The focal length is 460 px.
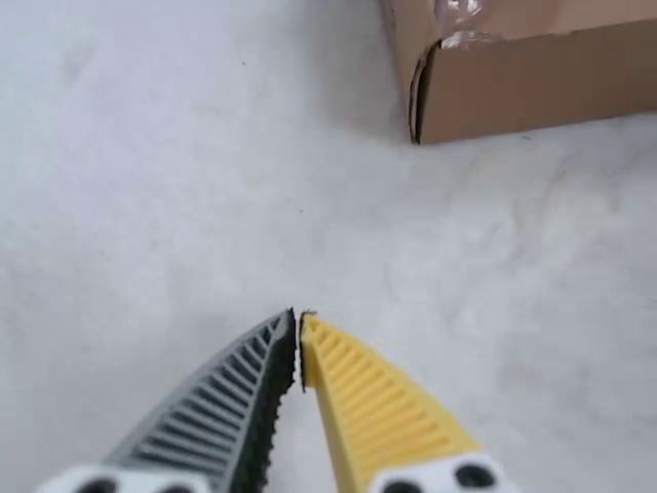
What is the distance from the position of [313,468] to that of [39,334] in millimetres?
110

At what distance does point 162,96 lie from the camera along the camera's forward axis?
0.203 meters

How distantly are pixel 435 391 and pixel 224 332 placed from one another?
75 millimetres

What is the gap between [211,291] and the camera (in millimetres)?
170

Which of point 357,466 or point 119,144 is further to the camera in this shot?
point 119,144

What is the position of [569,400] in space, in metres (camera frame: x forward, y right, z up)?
(0.146, 0.075, -0.048)

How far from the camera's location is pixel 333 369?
10.6 centimetres

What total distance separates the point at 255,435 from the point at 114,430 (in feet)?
0.305

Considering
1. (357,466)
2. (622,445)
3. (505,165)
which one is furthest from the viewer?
(505,165)

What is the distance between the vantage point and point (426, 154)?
182 mm

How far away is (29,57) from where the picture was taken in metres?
0.219

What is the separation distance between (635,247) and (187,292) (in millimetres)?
160

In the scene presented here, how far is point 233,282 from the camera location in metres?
0.170

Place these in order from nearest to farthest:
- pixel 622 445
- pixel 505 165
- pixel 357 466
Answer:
1. pixel 357 466
2. pixel 622 445
3. pixel 505 165

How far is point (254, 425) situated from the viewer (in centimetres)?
8.8

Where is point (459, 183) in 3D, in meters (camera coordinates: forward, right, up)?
(0.176, 0.049, 0.024)

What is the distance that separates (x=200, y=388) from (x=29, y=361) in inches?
4.29

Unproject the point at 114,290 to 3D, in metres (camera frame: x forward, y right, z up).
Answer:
(0.173, -0.080, -0.016)

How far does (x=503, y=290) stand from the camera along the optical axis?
16.0cm

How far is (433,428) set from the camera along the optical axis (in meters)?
0.086

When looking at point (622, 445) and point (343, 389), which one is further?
point (622, 445)

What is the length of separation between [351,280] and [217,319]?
0.050 metres

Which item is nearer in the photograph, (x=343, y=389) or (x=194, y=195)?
(x=343, y=389)
